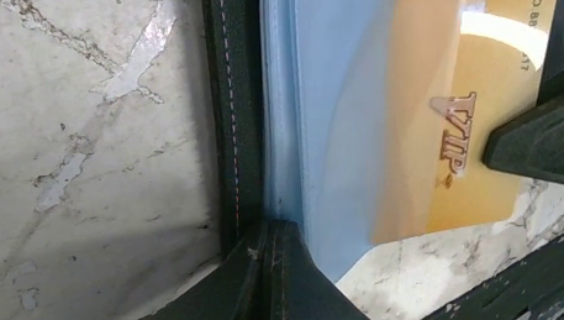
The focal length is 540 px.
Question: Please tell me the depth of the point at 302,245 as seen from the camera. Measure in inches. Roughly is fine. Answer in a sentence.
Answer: The point at 302,245 has a depth from the camera of 5 in.

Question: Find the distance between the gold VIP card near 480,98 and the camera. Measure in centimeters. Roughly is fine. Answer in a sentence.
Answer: In camera coordinates, the gold VIP card near 480,98 has a depth of 16 cm.

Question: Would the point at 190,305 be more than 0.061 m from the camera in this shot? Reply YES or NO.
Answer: YES

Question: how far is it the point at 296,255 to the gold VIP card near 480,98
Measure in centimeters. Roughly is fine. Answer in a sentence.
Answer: The point at 296,255 and the gold VIP card near 480,98 sit about 8 cm from each other.

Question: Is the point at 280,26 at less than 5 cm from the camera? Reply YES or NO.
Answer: NO

